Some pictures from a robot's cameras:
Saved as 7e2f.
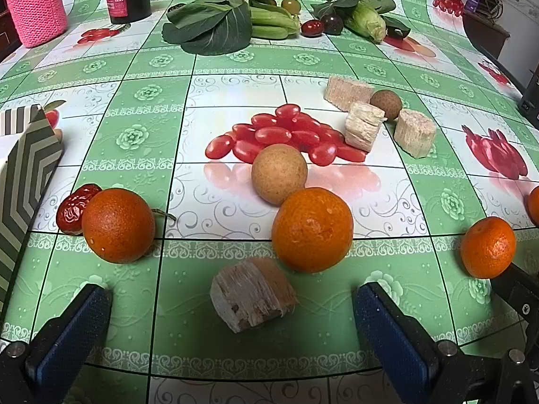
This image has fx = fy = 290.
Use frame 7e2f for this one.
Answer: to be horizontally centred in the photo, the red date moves right.
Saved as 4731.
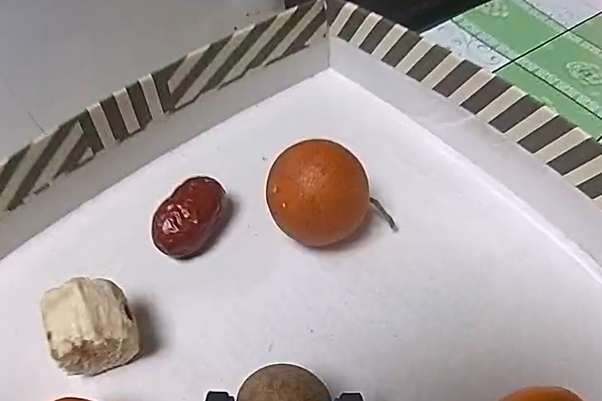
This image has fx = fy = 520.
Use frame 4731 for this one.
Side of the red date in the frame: left.
